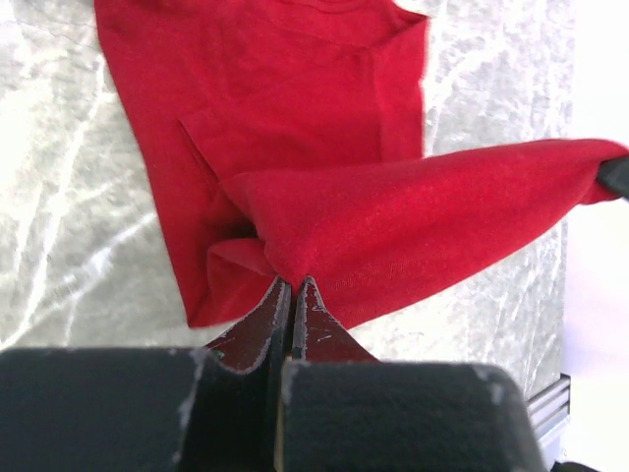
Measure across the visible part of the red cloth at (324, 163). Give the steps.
Actual size: about 27.9 cm
Opposite edges: (146, 163), (599, 163)
Apparent size = 599 - 146 = 453 px
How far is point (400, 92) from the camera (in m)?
0.36
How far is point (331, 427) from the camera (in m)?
0.03
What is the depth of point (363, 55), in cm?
33.0
